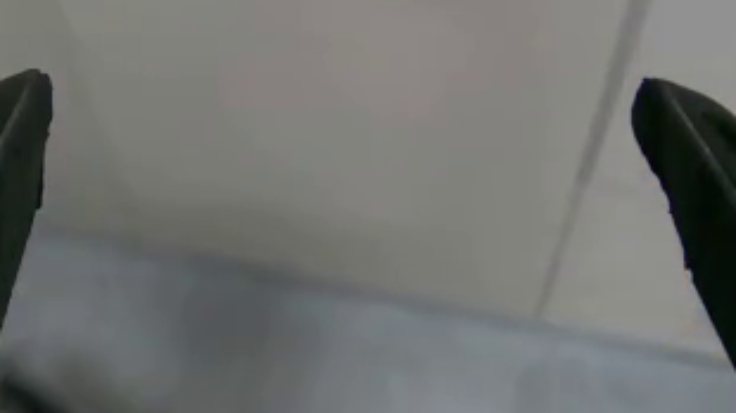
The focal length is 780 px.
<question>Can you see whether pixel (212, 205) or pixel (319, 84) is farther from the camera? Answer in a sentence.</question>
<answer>Comparing how far pixel (212, 205) and pixel (319, 84) are from the camera, the farther is pixel (212, 205).</answer>
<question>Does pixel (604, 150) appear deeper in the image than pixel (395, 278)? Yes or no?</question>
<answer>no</answer>
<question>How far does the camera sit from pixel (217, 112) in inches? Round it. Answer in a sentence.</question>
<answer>Pixel (217, 112) sits 21 inches from the camera.</answer>
